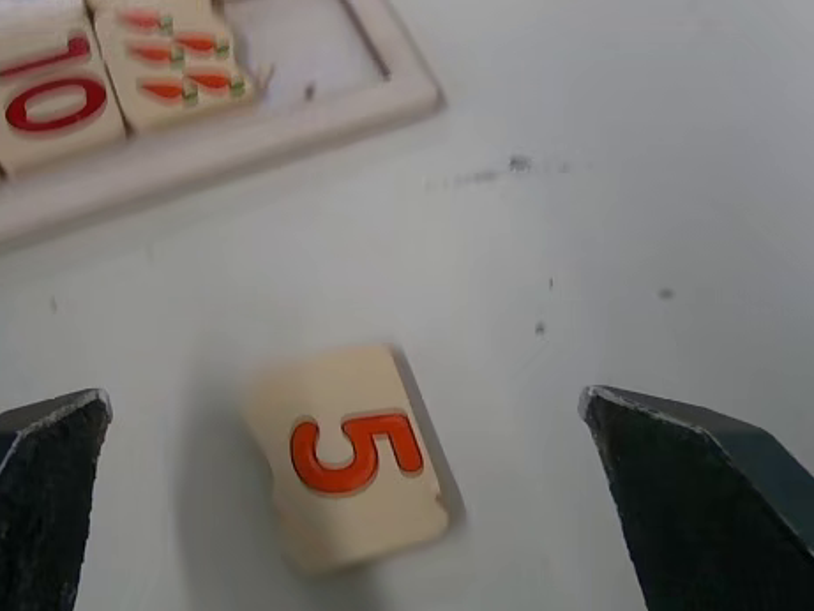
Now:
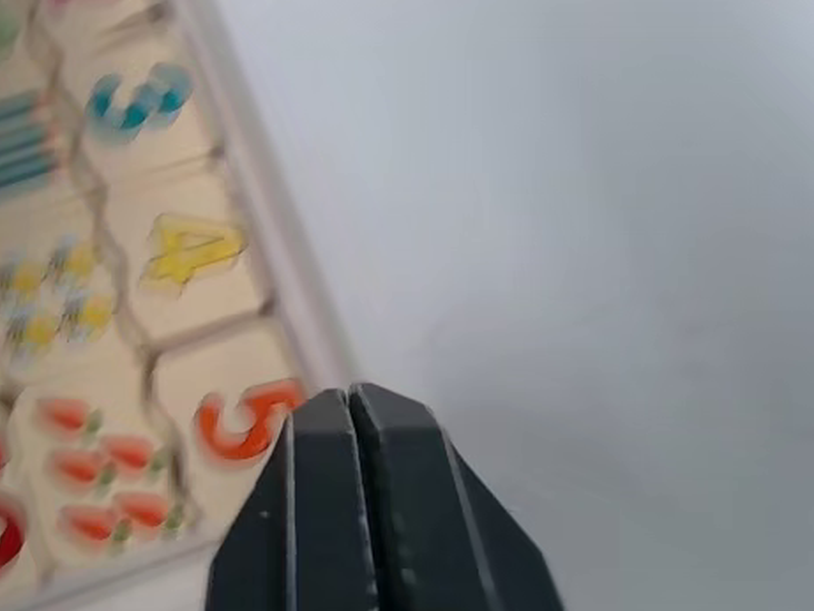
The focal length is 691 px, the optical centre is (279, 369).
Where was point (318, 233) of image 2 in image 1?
out of view
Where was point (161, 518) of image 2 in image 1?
[226, 82]
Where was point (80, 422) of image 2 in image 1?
[154, 23]
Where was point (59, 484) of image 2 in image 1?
[136, 64]
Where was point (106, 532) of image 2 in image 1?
[178, 94]
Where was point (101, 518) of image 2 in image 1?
[175, 84]
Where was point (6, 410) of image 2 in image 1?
[90, 17]
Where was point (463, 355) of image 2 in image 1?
out of view
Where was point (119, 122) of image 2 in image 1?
out of view
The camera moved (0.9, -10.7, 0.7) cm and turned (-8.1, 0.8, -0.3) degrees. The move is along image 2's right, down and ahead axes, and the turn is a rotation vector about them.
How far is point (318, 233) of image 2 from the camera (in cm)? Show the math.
In image 1: out of view, so can't triangulate
Depth: about 14.4 cm
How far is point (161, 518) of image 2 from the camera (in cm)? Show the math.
In image 1: (226, 82)
Lens distortion: small
Without the rotation = (226, 82) rotated by (8.1, -0.8, 0.3) degrees = (214, -41)
Parallax in y = -41 - 518 = -559 px
Pixels from centre = -41 - 369 = -410 px
Depth = (focal length * move down - pixels from centre * move ahead) / parallax = (691 * (-10.7) - (-410) * 0.7) / (-559) = (-7393.7 - (-287)) / (-559) = -7106.7 / (-559) = 12.7 cm
